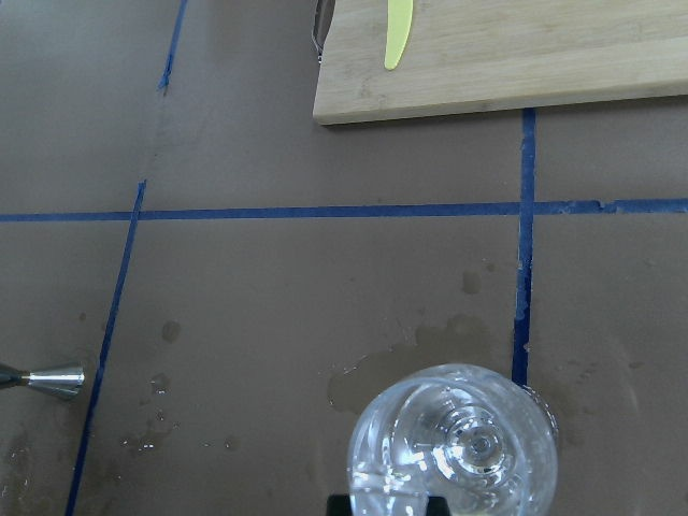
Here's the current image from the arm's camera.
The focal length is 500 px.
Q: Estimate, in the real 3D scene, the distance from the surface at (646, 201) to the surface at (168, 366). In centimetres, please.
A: 42.0
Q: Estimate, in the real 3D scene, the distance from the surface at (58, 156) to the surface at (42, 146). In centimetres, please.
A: 4.1
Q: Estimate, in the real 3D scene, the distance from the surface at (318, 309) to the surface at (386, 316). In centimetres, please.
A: 6.1
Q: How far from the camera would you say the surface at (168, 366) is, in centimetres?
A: 46.9
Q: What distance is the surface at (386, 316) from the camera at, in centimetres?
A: 39.6
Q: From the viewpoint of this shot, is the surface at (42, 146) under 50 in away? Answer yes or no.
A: Yes.
